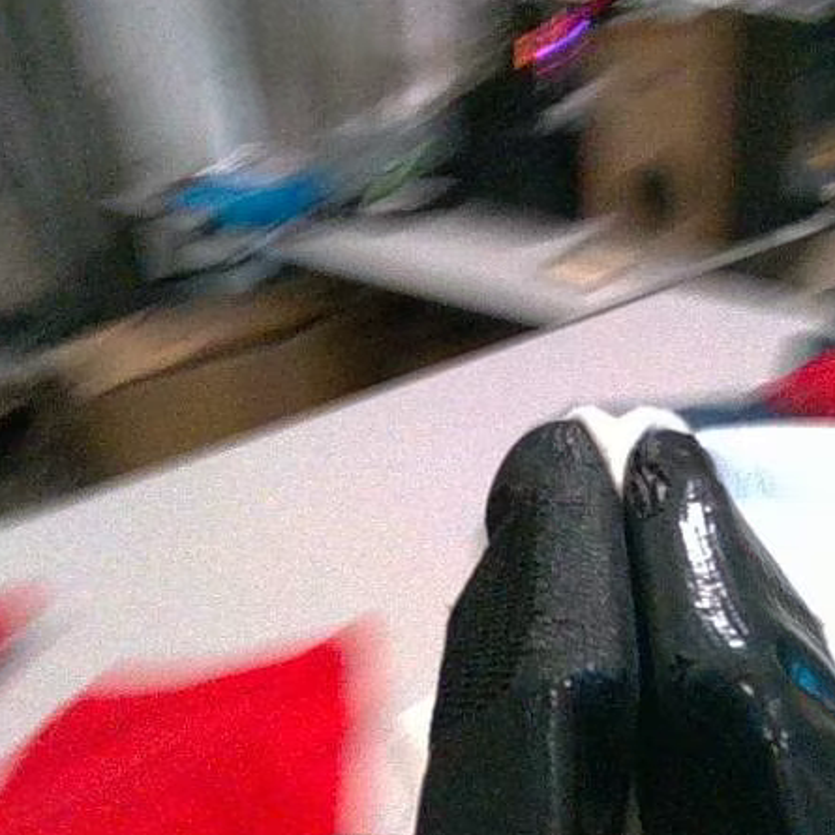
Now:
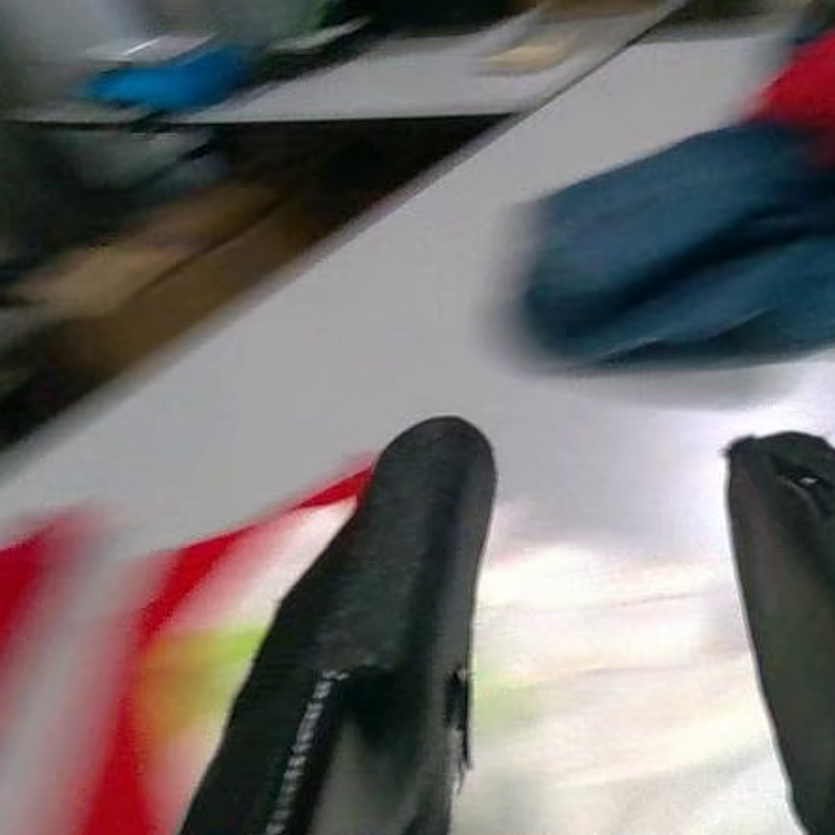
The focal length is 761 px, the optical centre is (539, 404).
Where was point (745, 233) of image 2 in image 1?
hidden
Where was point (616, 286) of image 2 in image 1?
hidden
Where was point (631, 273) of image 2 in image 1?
hidden
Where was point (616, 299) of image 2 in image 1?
hidden
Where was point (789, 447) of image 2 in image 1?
on the gripper
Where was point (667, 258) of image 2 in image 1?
hidden
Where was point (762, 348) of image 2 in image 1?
hidden
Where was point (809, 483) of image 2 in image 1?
on the gripper
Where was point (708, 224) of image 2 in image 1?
hidden
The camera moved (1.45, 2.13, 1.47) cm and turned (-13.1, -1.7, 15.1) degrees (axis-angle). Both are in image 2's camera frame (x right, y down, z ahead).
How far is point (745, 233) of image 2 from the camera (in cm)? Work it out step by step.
Match in image 1: hidden, so can't triangulate
Depth ≈ 43.6 cm
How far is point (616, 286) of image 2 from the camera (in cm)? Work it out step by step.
Match in image 1: hidden, so can't triangulate
Depth ≈ 43.3 cm
